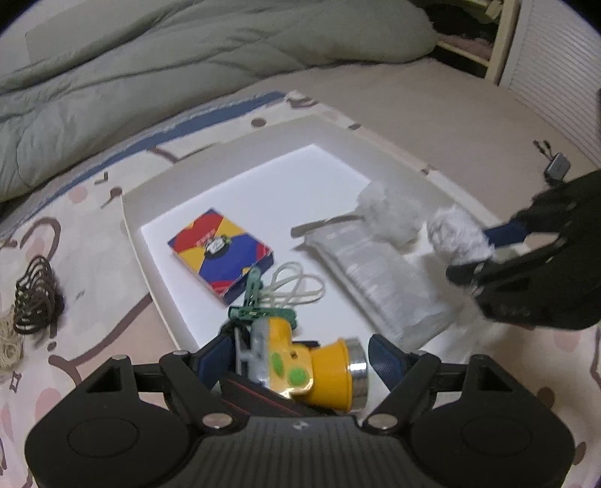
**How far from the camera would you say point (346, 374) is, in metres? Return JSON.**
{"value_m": 0.151}

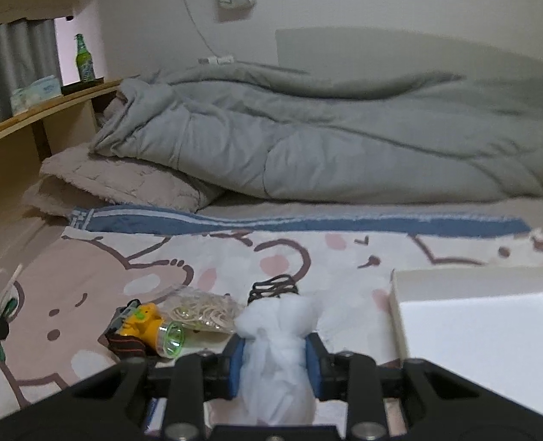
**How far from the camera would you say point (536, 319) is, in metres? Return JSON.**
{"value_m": 0.306}

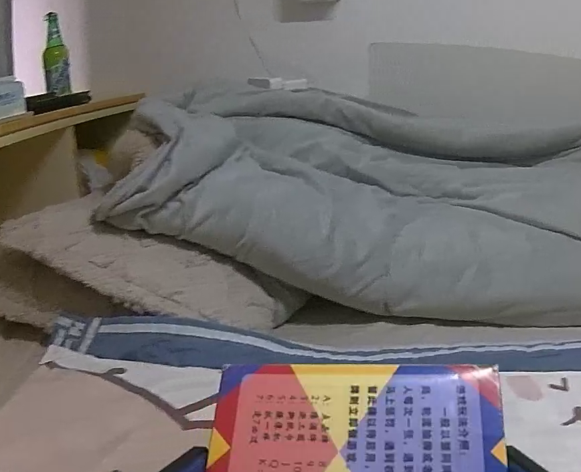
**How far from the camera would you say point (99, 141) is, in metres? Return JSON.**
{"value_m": 1.209}

